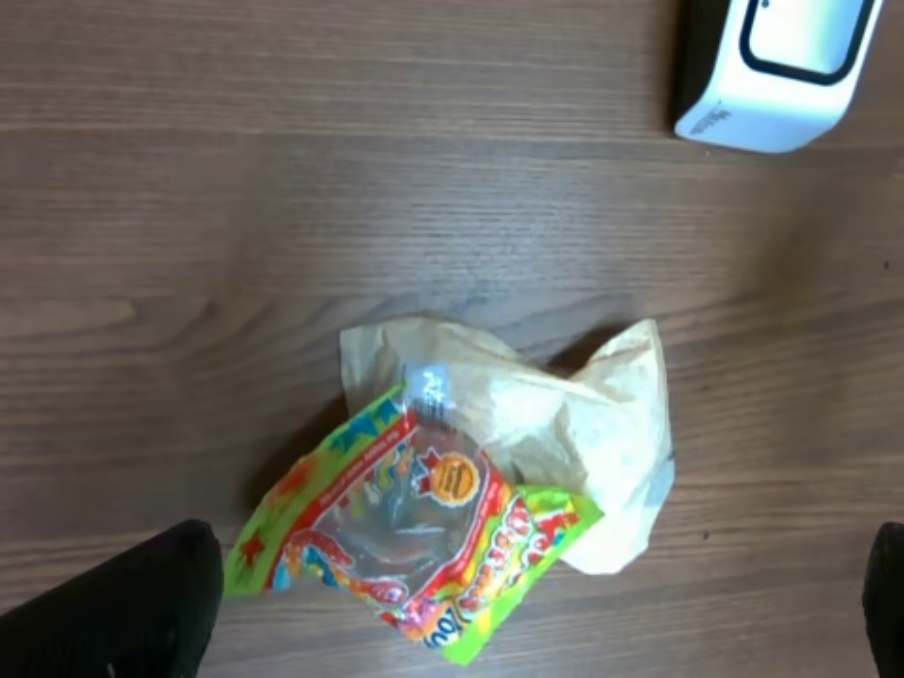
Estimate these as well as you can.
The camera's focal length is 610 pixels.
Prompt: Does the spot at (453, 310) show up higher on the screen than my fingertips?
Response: Yes

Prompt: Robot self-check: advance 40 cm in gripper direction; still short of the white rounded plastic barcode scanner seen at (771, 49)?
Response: No

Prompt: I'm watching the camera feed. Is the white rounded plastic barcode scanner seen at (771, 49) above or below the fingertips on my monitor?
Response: Above

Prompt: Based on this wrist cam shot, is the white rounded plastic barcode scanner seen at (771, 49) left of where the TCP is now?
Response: No

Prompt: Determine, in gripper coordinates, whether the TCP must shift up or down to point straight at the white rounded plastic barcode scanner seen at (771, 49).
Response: Up

